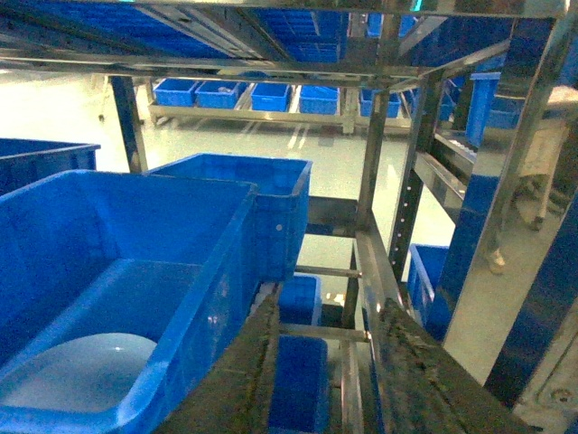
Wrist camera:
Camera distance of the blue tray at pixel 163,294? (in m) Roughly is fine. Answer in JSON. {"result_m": 0.58}
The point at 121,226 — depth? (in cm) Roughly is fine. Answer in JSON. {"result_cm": 64}
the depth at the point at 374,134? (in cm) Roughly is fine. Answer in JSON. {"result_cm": 92}
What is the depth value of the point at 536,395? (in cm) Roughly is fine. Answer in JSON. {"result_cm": 29}
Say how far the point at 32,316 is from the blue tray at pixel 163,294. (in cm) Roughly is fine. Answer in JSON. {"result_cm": 18}
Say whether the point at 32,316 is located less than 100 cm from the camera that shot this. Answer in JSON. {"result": true}
